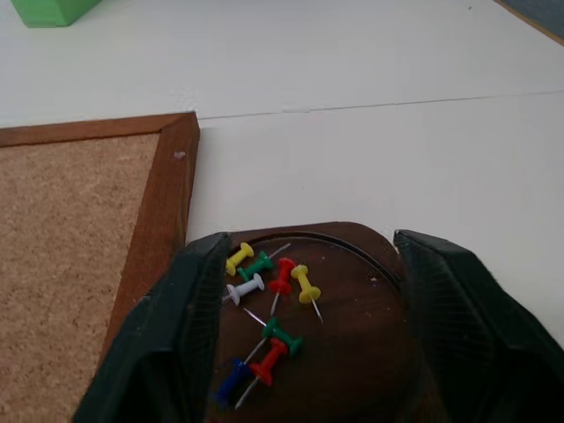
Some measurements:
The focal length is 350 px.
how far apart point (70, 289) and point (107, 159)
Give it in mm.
Estimated: 80 millimetres.

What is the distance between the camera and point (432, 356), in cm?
The camera is 7.9 centimetres from point (432, 356).

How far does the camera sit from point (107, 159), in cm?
Roughly 18.6 centimetres from the viewpoint.

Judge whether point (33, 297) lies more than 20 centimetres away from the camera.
no

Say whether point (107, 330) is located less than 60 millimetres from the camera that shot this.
no

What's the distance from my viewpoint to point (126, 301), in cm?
I'd estimate 12.6 centimetres.

